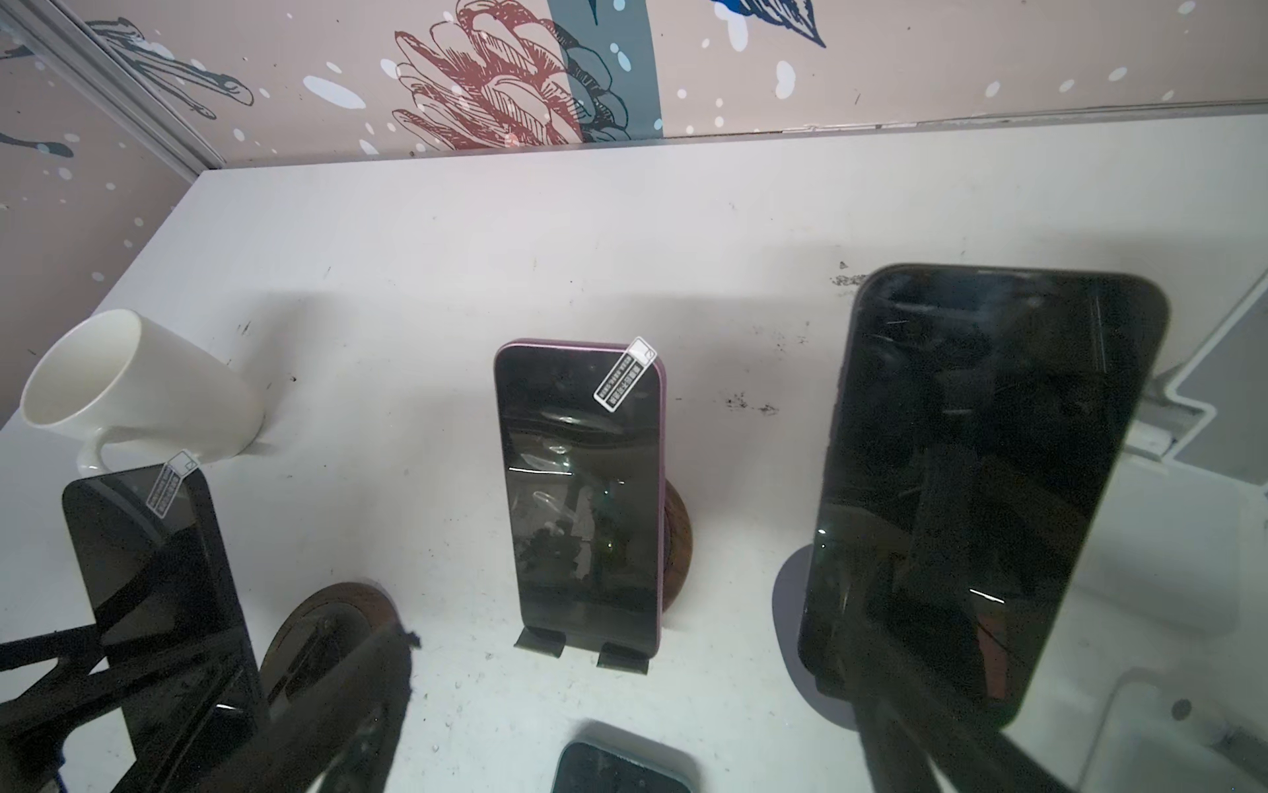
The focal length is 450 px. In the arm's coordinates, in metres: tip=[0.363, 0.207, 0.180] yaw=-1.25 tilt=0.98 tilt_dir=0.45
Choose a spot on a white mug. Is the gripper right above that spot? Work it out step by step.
White mug: pixel (121, 384)
Spot straight below the gripper: (687, 648)
Error right in the picture ≈ -0.331 m
Error up in the picture ≈ 0.136 m
Picture right, in the arm's axes = (cos(yaw), sin(yaw)) = (cos(-1.25), sin(-1.25)) = (0.315, -0.949)
Picture up, in the arm's axes = (-sin(yaw), cos(yaw)) = (0.949, 0.315)
Move = error right · picture right + error up · picture up = -0.331 · (0.315, -0.949) + 0.136 · (0.949, 0.315) = (0.025, 0.357) m
Goal = tip + move = (0.363, 0.207) + (0.025, 0.357) = (0.388, 0.564) m
Distance to move = √(0.025² + 0.357²) = 0.358 m
Lined up (within 0.02 m)? 0.358 ≥ 0.02, so no
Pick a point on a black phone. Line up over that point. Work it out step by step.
Black phone: pixel (583, 450)
Spot straight below the gripper: (687, 648)
Error right in the picture ≈ -0.030 m
Error up in the picture ≈ 0.067 m
Picture right, in the arm's axes = (cos(yaw), sin(yaw)) = (cos(-1.25), sin(-1.25)) = (0.315, -0.949)
Picture up, in the arm's axes = (-sin(yaw), cos(yaw)) = (0.949, 0.315)
Move = error right · picture right + error up · picture up = -0.030 · (0.315, -0.949) + 0.067 · (0.949, 0.315) = (0.054, 0.050) m
Goal = tip + move = (0.363, 0.207) + (0.054, 0.050) = (0.417, 0.257) m
Distance to move = √(0.054² + 0.050²) = 0.074 m
Lined up to begin with (within 0.02 m)? 0.074 ≥ 0.02, so no
